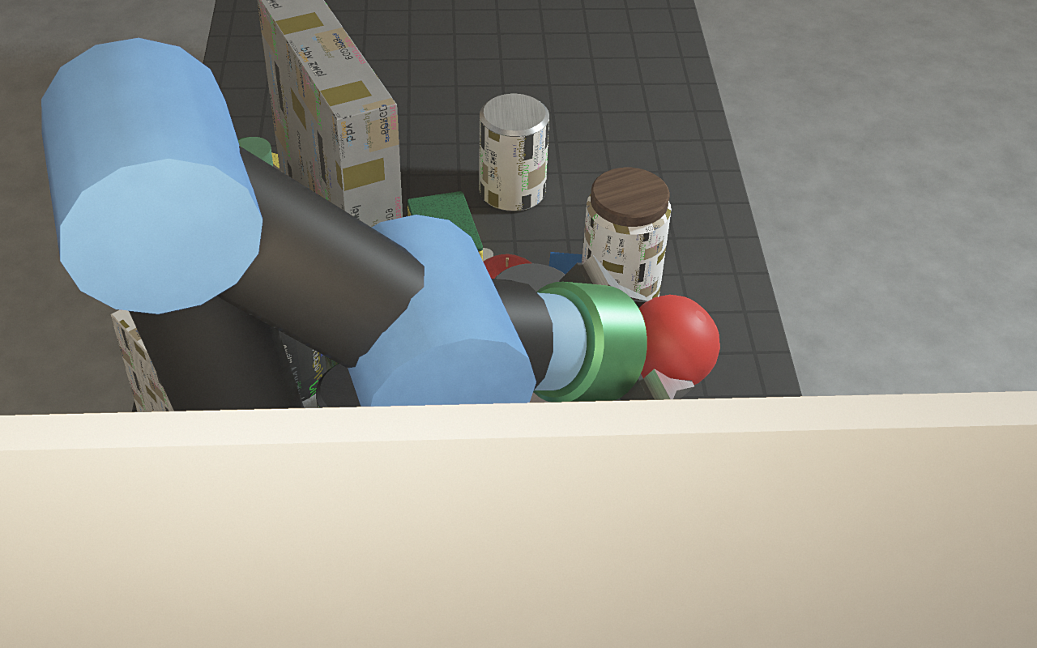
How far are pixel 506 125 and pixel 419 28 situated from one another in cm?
38.5

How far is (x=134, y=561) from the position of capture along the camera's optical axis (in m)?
0.629

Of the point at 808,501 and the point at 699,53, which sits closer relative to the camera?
the point at 808,501

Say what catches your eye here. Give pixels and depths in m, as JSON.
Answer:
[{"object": "jar", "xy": [629, 228], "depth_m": 1.238}]

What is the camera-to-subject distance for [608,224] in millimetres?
1242

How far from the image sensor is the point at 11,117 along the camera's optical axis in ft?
8.618

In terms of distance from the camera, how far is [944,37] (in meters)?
2.914

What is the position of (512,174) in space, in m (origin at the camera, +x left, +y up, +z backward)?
(0.006, 0.160, -1.402)

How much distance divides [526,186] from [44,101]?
2.503ft

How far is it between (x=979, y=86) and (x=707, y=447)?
2.434m

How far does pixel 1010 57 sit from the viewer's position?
2.863 metres

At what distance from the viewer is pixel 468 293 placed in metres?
0.748

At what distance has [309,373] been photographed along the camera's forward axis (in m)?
1.172

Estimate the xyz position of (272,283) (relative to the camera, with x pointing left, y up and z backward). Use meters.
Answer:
(0.132, 0.021, -0.702)

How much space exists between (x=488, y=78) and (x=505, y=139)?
276 millimetres

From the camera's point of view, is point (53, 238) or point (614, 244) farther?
point (53, 238)

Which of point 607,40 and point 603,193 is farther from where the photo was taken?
point 607,40

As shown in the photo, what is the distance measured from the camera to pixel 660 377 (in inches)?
34.45
